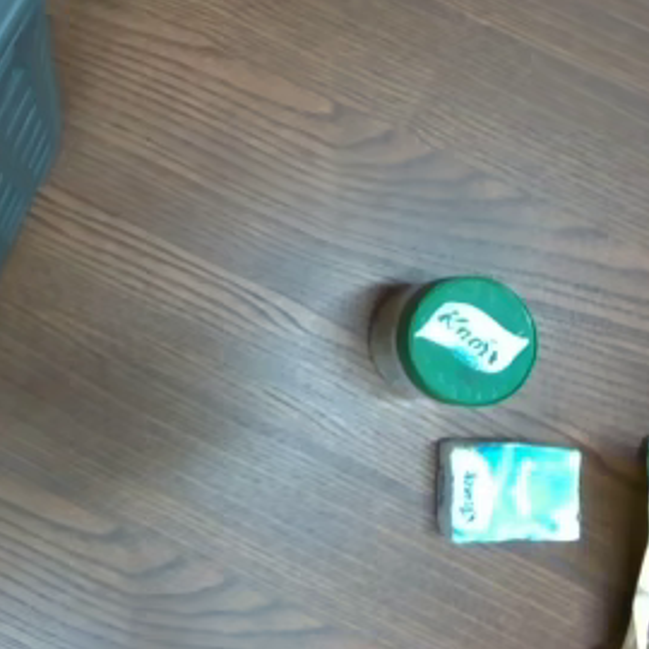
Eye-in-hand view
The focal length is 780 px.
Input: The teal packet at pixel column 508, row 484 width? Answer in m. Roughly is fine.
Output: My estimate is 0.05 metres.
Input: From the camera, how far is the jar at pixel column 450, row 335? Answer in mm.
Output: 387 millimetres from the camera.
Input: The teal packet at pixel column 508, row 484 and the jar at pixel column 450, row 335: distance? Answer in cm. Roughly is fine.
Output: About 11 centimetres apart.
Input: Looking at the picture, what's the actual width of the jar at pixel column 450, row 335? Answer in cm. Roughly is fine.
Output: About 6 centimetres across.
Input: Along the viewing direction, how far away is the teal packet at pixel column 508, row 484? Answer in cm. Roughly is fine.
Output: Its depth is about 44 centimetres.
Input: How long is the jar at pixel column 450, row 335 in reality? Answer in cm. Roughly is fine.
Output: It measures roughly 9 centimetres.
